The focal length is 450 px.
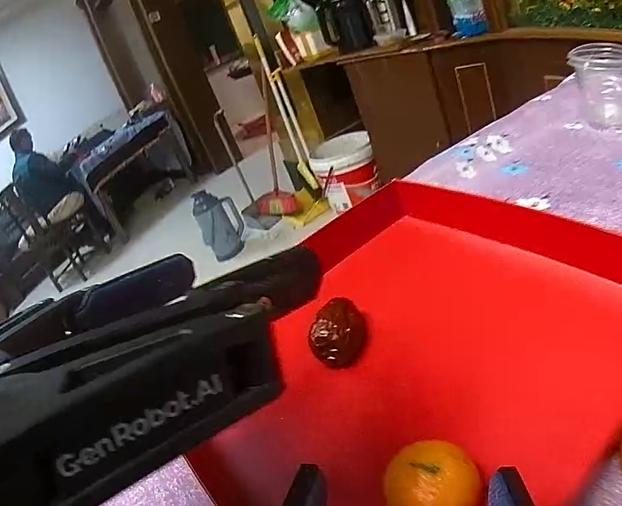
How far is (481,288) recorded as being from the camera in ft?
0.826

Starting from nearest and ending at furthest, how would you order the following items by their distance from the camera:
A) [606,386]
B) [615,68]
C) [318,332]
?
[606,386], [318,332], [615,68]

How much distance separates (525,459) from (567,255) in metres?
0.136

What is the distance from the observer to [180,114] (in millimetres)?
3609

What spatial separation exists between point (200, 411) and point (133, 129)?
13.145 feet

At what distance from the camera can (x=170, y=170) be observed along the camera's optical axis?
13.366 ft

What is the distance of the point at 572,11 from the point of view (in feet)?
3.480

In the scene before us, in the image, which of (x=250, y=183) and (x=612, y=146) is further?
(x=250, y=183)

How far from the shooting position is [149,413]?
72mm

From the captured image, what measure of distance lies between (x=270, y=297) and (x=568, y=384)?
146 millimetres

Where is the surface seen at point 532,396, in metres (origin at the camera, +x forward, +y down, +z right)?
(0.177, 0.063, 0.100)

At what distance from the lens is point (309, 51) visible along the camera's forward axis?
1845mm

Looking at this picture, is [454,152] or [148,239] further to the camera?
[148,239]

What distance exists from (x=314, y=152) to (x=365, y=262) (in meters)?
1.864

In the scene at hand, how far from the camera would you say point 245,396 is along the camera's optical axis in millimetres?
86

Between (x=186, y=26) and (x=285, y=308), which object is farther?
(x=186, y=26)

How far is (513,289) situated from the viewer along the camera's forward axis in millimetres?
241

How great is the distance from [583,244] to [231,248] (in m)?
2.069

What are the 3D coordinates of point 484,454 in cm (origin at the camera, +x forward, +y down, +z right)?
(16.3, 8.4, 7.2)

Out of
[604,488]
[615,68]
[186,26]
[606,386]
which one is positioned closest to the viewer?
[604,488]

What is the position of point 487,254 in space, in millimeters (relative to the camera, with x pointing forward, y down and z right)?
(276, -2, 114)

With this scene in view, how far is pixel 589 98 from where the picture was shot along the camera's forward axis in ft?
1.269

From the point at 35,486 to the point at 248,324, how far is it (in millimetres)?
50
